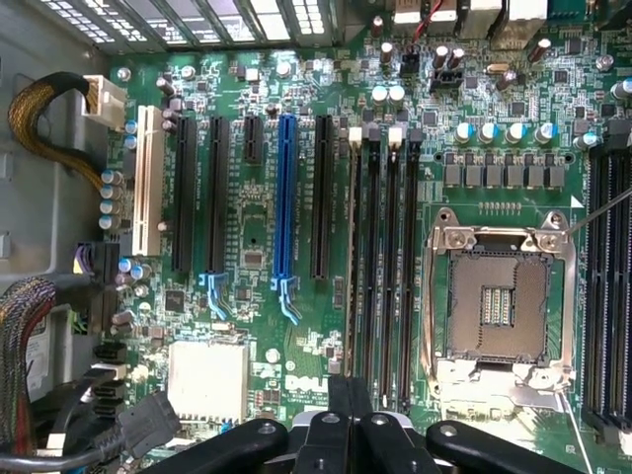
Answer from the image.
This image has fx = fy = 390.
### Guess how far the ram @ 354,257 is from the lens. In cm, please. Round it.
22 cm

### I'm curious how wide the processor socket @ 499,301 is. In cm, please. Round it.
8 cm

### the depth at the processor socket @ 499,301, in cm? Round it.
21 cm

